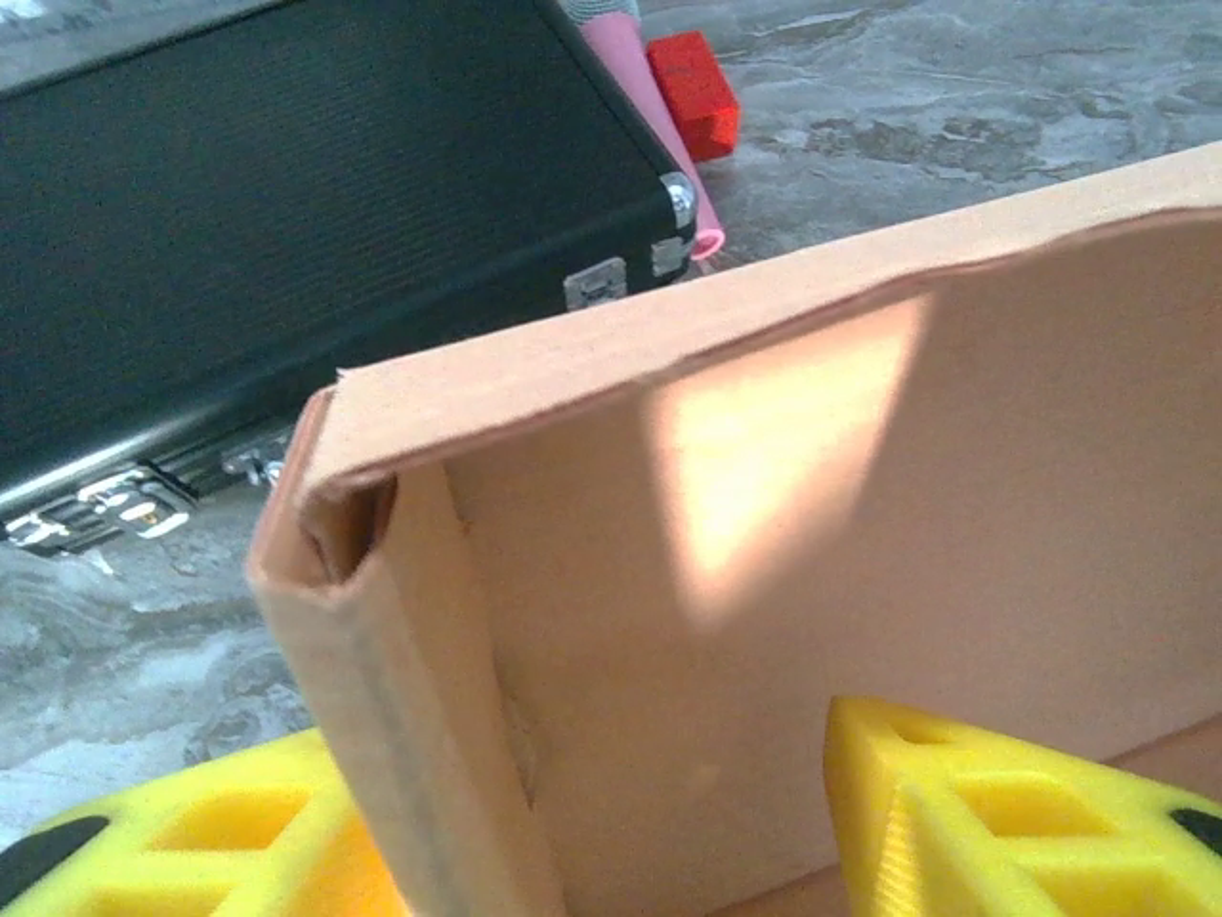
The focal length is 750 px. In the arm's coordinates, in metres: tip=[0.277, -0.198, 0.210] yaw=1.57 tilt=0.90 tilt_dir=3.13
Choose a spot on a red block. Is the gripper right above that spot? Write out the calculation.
Red block: at (692, 92)
Going straight down, the gripper lands at: (630, 789)
Gap right in the picture ≈ 0.033 m
Gap up in the picture ≈ 0.313 m
Picture right, in the arm's axes = (cos(yaw), sin(yaw)) = (cos(1.57), sin(1.57)) = (0.001, 1.000)
Picture up, in the arm's axes = (-sin(yaw), cos(yaw)) = (-1.000, 0.001)
Move = gap right · picture right + gap up · picture up = 0.033 · (0.001, 1.000) + 0.313 · (-1.000, 0.001) = (-0.313, 0.033) m
Target = tip + move = (0.277, -0.198) + (-0.313, 0.033) = (-0.036, -0.165) m
Distance to move = √((-0.313)² + 0.033²) = 0.315 m
Lined up (within 0.02 m)? 0.315 ≥ 0.02, so no
